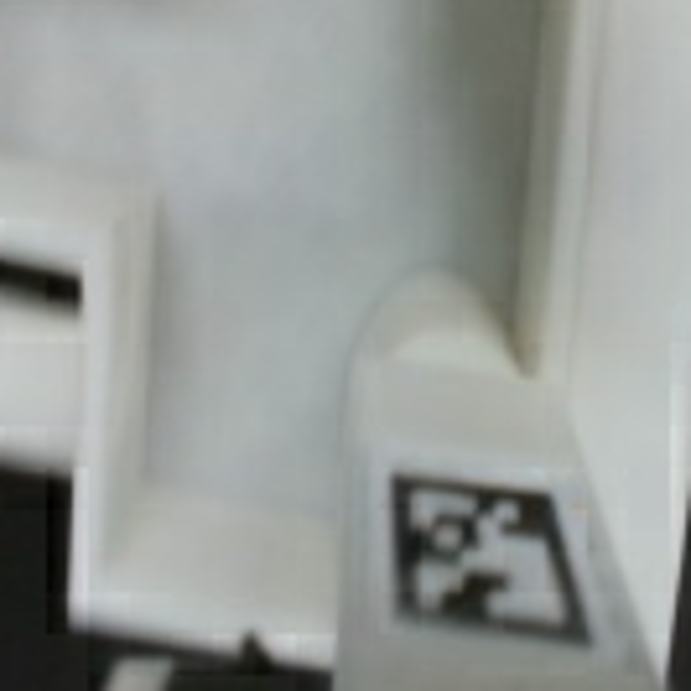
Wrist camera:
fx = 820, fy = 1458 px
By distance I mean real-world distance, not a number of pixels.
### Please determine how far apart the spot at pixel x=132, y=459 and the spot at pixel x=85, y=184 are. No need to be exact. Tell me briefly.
About 3 cm apart.

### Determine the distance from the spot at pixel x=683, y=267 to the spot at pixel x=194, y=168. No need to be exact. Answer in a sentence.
I'd say 8 cm.

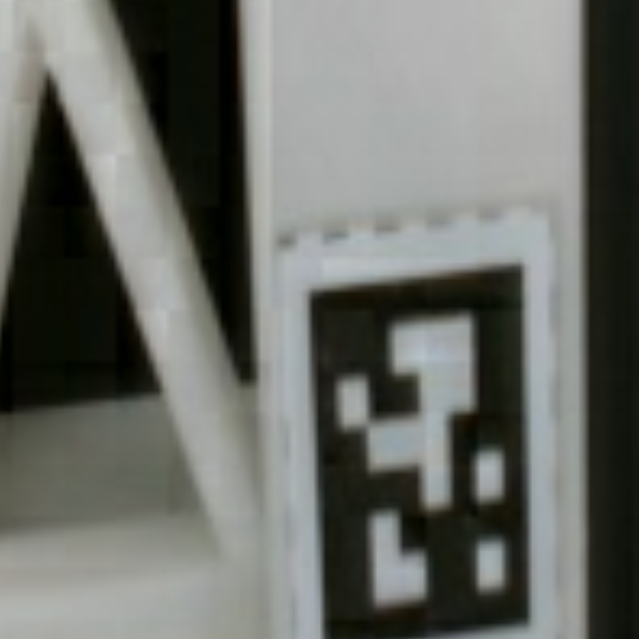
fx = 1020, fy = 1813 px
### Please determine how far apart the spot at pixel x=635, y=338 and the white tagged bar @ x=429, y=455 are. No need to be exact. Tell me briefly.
About 12 cm apart.

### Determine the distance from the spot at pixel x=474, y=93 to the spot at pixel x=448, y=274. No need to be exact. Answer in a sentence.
I'd say 1 cm.

